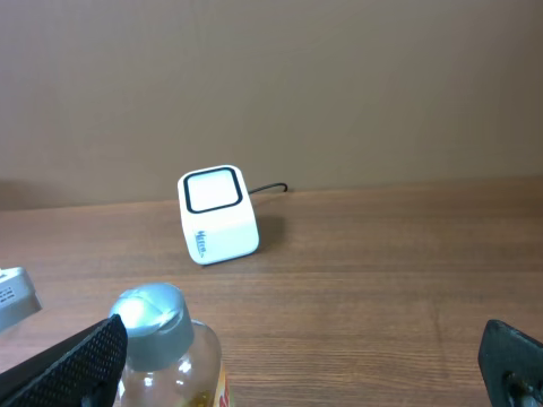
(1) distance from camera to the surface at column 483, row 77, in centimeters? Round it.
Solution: 51 cm
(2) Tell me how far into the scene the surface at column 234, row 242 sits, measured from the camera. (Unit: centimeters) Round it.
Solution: 47 cm
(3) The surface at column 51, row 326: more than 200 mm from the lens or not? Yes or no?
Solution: yes
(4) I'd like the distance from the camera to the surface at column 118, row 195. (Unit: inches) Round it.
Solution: 28 in
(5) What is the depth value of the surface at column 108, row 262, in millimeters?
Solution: 523 mm
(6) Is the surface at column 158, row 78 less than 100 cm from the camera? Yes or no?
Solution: yes
